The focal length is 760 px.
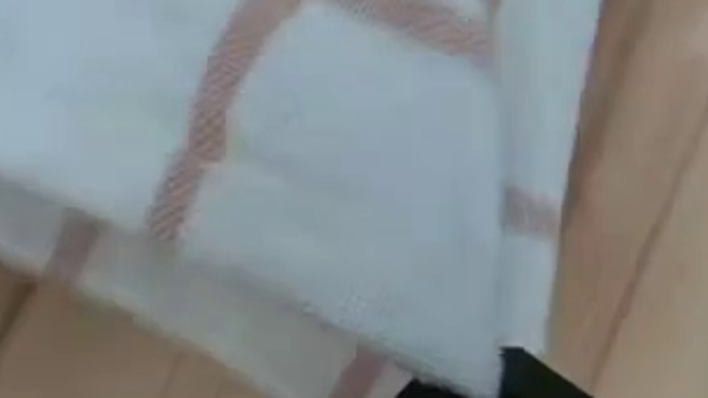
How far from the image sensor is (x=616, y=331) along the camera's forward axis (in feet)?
0.634

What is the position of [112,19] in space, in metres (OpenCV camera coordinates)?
(-0.040, -0.030, 0.134)

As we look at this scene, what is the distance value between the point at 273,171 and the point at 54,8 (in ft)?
0.145

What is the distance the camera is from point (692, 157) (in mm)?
204

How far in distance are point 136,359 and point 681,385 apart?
0.148m

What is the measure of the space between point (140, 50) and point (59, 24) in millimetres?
13

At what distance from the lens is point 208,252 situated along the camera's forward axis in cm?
12.9

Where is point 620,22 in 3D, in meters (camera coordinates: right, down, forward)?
(0.068, -0.045, 0.191)

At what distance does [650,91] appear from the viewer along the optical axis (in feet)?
0.644

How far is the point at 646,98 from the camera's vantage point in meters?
0.196

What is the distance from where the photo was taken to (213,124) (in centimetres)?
13.5

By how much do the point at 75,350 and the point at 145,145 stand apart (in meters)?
0.041

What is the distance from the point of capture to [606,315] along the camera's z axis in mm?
192

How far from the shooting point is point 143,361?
0.145 meters

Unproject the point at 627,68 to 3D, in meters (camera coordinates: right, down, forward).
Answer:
(0.071, -0.034, 0.193)

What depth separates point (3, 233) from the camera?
0.132 meters

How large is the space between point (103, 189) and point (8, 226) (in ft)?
0.060

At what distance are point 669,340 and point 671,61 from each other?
7.7cm
